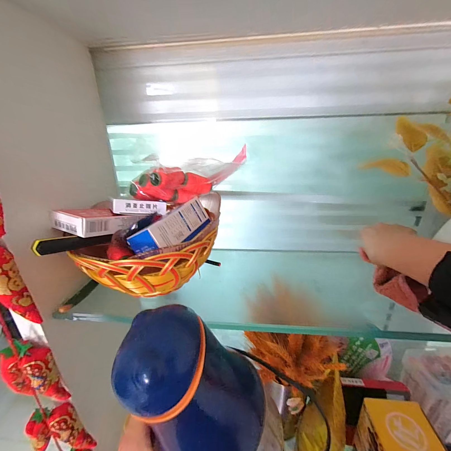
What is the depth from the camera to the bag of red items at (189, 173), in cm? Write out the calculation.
Edge pixels: (129, 187), (246, 159)
True size across the line of sight ≈ 18.7 cm
Size in the image = sqrt((246 - 129)^2 + (187 - 159)^2) = 120 px
Focal length ≈ 220 px
Distance from the camera = focal length * true size / size in the image = 220 * 18.7 / 120 = 34.3 cm
